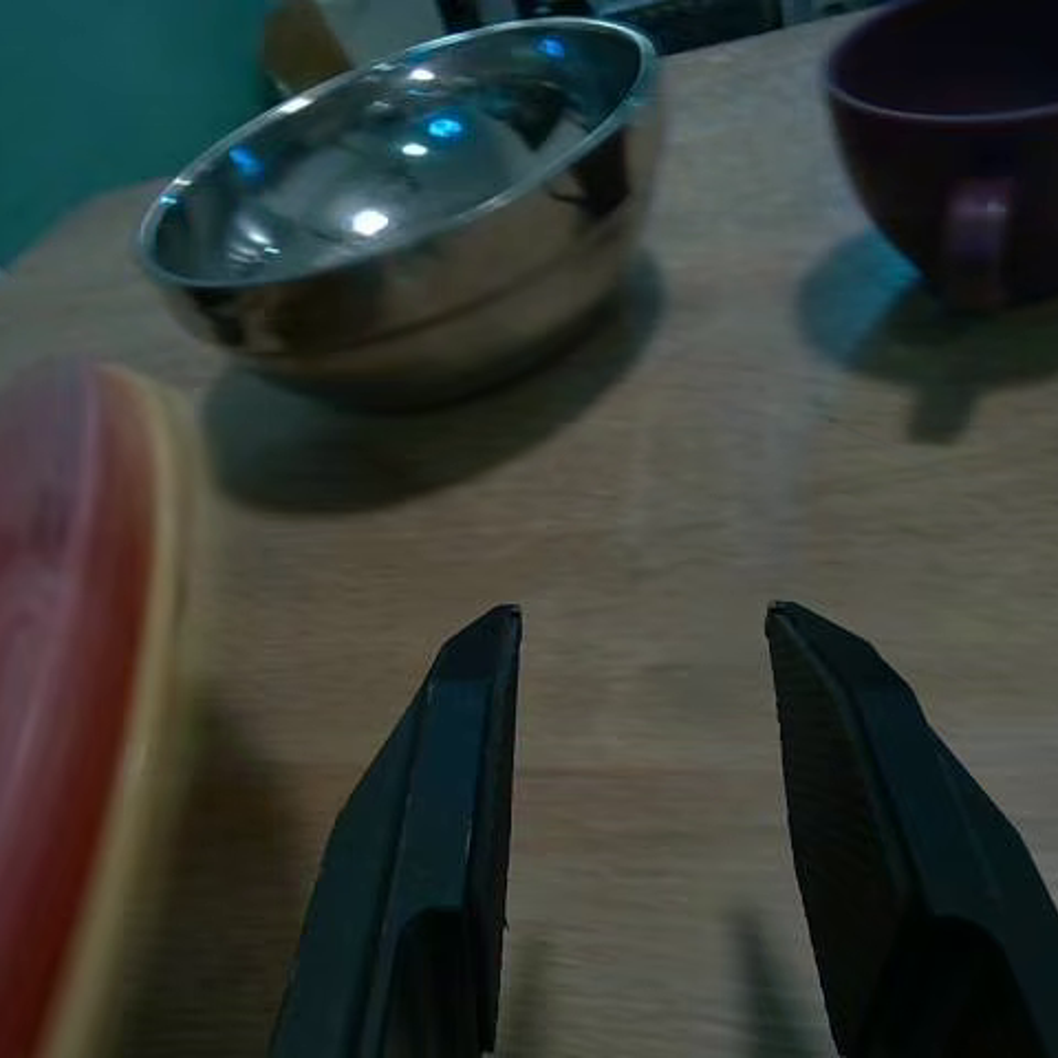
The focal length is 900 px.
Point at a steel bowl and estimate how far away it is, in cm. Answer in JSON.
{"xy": [406, 197], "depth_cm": 33.9}
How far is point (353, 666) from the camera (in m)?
0.232
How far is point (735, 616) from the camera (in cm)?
20.5
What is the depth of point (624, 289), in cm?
31.4
